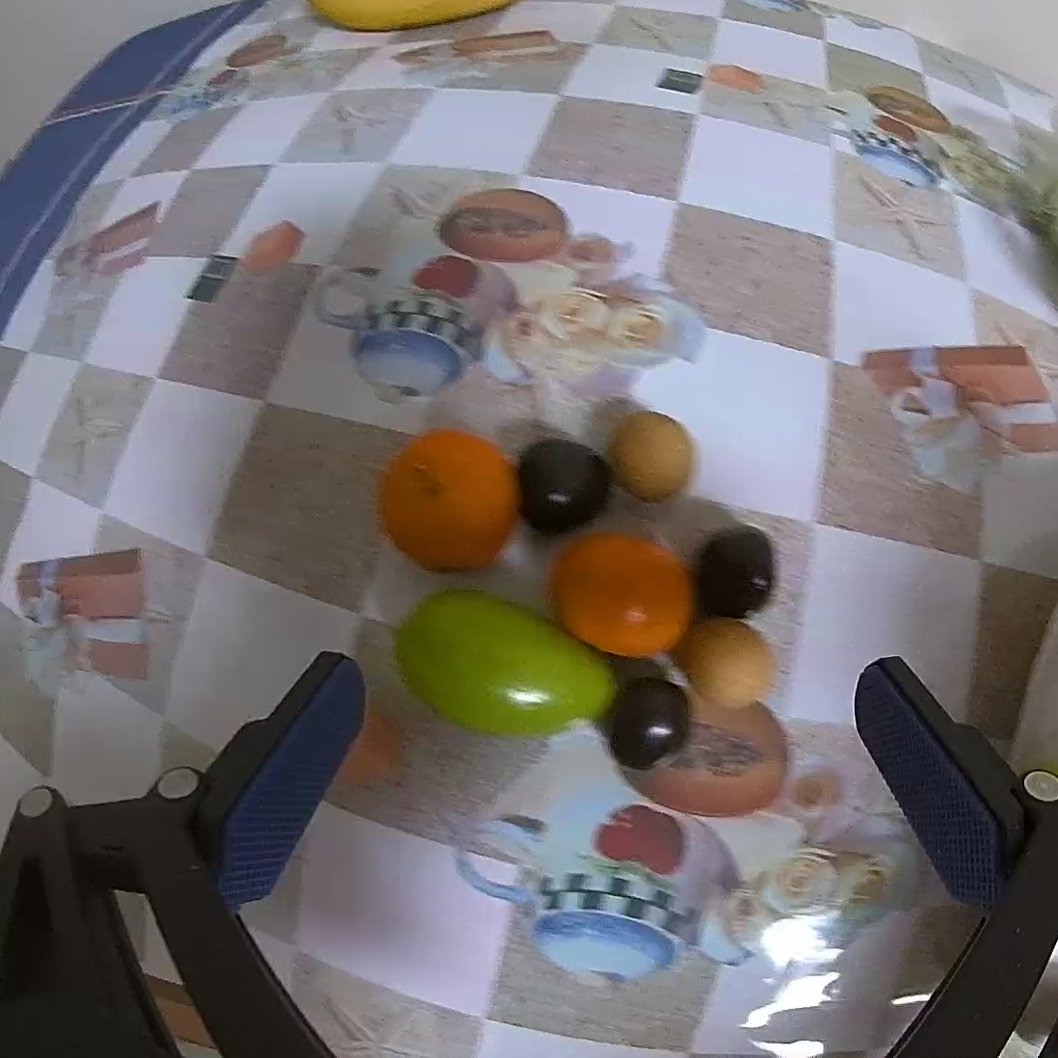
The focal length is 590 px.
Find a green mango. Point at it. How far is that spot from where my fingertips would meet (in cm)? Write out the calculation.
Where the fingertips would meet: pixel (604, 637), depth ≈ 13.1 cm
Green mango: pixel (498, 663), depth ≈ 13.6 cm
Forward = object depth - fingertip depth = 13.6 - 13.1 = 0.5 cm
Right of the fingertips ≈ -2.5 cm
Down from the fingertips ≈ 0.8 cm
Distance = √(forward² + right² + down²) = √(0.5² + (-2.5)² + 0.8²) = 2.7 cm
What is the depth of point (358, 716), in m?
0.101
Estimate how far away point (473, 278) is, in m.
0.206
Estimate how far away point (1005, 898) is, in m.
0.044
